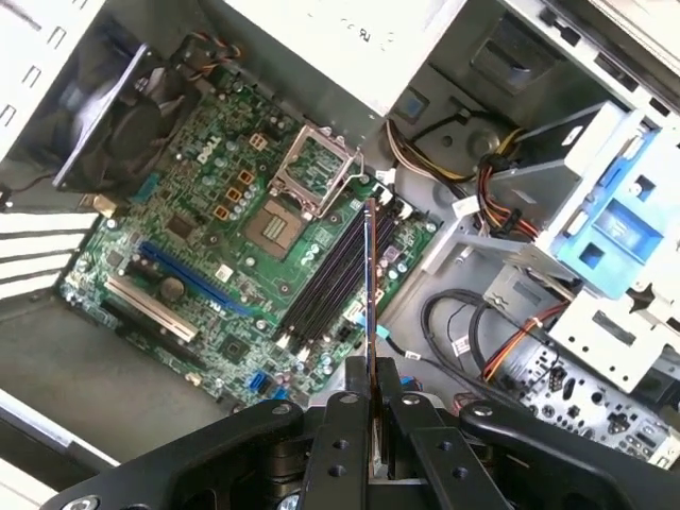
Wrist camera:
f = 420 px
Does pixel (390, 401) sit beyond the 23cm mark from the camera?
No.
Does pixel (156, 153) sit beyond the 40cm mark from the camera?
No.
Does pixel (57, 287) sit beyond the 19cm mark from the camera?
Yes.
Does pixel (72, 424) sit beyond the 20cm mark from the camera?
Yes.
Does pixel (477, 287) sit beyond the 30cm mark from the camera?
Yes.
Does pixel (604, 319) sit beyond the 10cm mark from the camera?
Yes.
